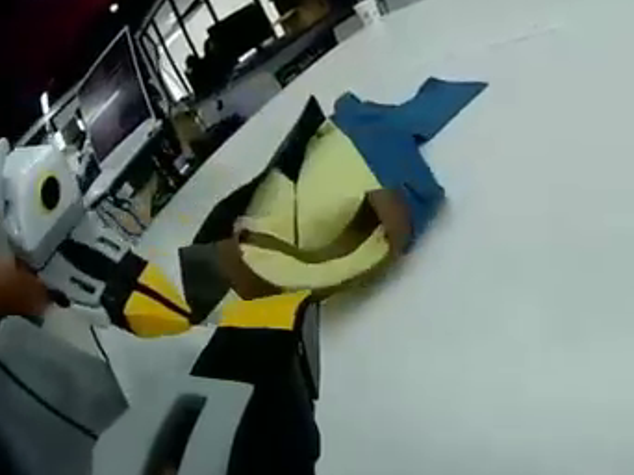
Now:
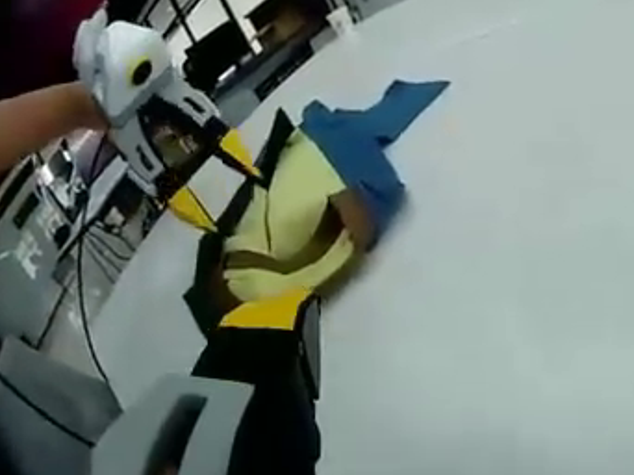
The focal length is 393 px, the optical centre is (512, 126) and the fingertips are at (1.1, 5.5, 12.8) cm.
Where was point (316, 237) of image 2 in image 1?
[348, 232]
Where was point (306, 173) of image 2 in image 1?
[339, 166]
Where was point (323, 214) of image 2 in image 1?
[358, 209]
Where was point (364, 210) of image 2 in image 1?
[402, 210]
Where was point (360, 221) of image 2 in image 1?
[397, 221]
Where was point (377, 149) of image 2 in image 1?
[413, 147]
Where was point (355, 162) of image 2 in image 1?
[390, 159]
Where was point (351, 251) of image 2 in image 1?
[386, 250]
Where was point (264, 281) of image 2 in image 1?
[289, 266]
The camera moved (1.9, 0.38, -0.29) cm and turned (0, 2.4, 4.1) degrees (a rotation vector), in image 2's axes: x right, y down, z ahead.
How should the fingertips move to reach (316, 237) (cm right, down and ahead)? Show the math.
Same point in image 1: (348, 232)
Lens distortion: too large to triangulate
Depth by eye ≈ 23.9 cm
Right of the camera ≈ -13.5 cm
Down from the camera ≈ 7.7 cm
From the fingertips = (right, down, depth) - fingertips = (-13.5, 7.7, 23.9) - (1.1, 5.5, 12.8) = (-14.6, 2.2, 11.1) cm
Between the fingers? no
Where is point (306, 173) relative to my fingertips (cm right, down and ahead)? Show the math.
Same point in image 1: (339, 166)
Lens distortion: too large to triangulate
Depth by eye ≈ 29.0 cm
Right of the camera ≈ -16.9 cm
Down from the camera ≈ 3.9 cm
From the fingertips = (right, down, depth) - fingertips = (-16.9, 3.9, 29.0) - (1.1, 5.5, 12.8) = (-18.0, -1.6, 16.2) cm
Between the fingers? no
